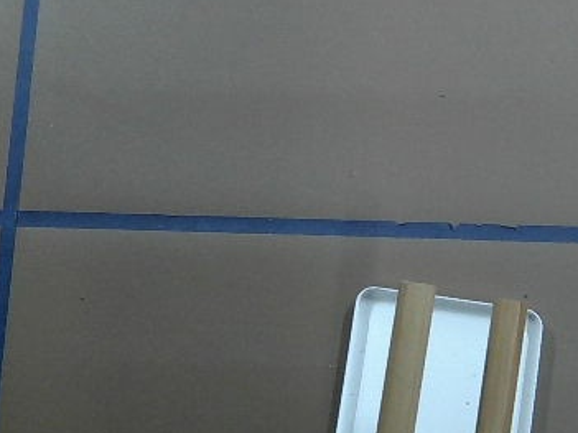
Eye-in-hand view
So how far away from us is the surface at (372, 361) in this picture? [centimeters]
I'd say 43.5 centimeters.
Which has the lower depth value, the surface at (419, 430) or the surface at (163, 40)?
The surface at (419, 430), by the look of it.
Where along the depth axis is the surface at (466, 246), counting from the camera? [centimeters]
Depth: 43.7 centimeters.
